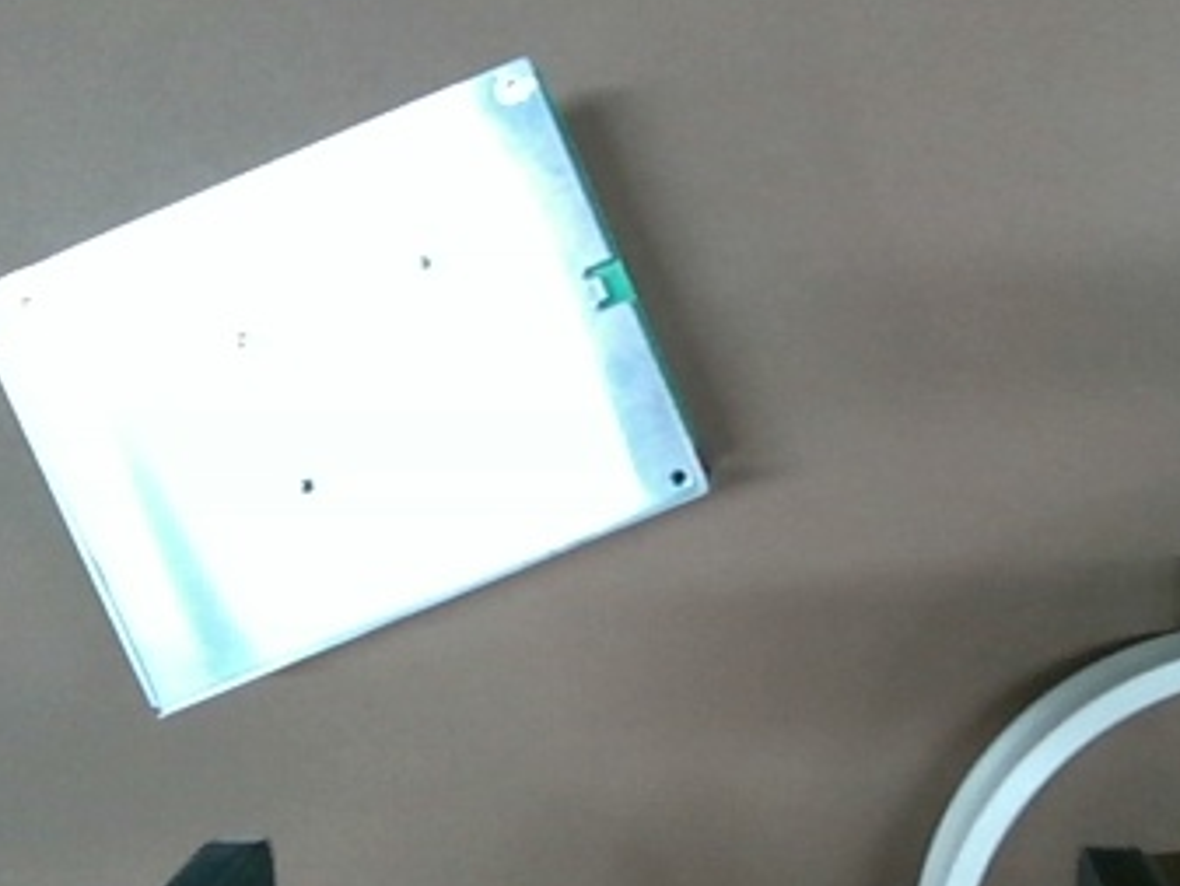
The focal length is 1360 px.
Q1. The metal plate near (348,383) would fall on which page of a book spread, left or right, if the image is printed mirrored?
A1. right

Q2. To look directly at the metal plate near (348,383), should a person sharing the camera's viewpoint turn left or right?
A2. left

